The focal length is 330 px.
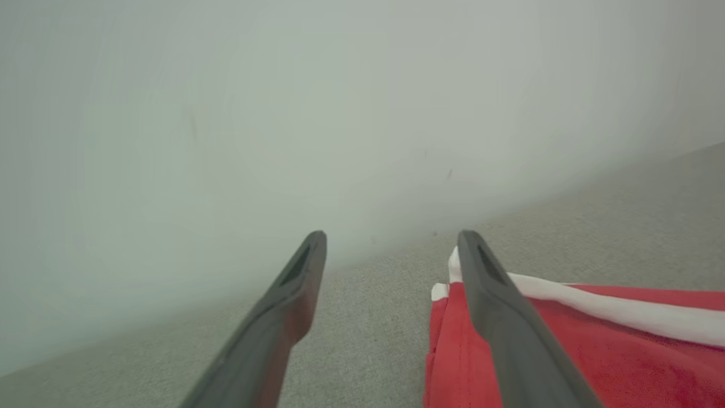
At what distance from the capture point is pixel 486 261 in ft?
0.297

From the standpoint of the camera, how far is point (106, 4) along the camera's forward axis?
0.971ft

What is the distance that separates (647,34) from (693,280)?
0.390 meters

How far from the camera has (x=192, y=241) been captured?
1.282 ft

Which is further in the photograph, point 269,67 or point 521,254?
point 269,67

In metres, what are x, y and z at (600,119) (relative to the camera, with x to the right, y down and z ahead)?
(0.353, -0.127, 0.465)

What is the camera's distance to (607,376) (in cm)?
16.7

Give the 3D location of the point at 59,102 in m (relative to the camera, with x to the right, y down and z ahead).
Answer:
(-0.277, -0.093, 0.313)

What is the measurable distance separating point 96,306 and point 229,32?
34.9cm

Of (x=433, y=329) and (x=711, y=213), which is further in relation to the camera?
(x=711, y=213)

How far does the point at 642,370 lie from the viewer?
162mm

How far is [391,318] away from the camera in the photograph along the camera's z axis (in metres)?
0.243

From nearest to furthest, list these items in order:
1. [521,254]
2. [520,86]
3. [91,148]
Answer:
[521,254]
[91,148]
[520,86]

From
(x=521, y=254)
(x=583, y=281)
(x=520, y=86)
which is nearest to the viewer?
(x=583, y=281)

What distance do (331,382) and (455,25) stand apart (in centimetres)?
37.6

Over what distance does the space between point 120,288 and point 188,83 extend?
0.828 feet

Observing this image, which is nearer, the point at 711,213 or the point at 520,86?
the point at 711,213

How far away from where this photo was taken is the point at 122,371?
245 mm

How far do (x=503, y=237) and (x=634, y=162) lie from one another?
390 millimetres

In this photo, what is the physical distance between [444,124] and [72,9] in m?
0.374

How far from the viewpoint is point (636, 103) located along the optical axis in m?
0.468

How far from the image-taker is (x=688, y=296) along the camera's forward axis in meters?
0.196

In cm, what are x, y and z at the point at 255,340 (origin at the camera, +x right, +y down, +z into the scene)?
(-2.3, 2.9, 6.9)
